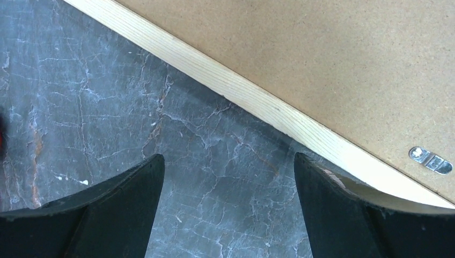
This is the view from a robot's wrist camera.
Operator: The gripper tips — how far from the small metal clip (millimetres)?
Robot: 112 millimetres.
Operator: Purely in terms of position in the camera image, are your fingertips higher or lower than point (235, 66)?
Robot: Lower.
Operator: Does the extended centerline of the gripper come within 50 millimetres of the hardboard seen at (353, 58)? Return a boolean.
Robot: False
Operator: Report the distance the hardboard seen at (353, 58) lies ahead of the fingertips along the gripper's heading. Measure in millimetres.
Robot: 28 millimetres.
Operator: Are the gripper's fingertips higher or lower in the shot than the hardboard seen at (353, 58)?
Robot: Lower.
